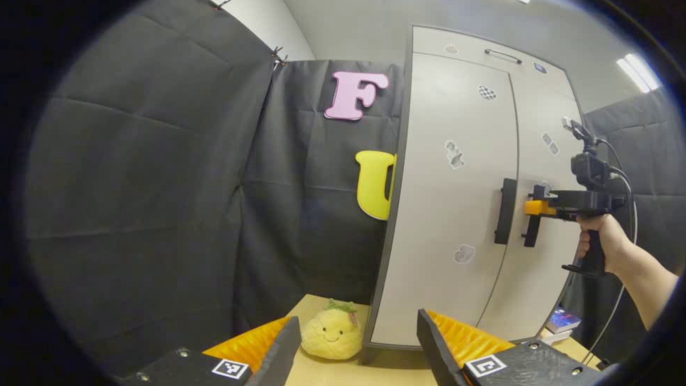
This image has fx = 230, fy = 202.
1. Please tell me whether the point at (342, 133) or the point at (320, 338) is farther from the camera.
the point at (342, 133)
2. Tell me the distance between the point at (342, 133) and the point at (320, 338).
938 mm
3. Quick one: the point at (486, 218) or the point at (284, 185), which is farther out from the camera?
the point at (284, 185)
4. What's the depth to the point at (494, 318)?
391 mm
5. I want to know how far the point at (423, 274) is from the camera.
442 mm
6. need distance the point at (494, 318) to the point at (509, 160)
446 mm
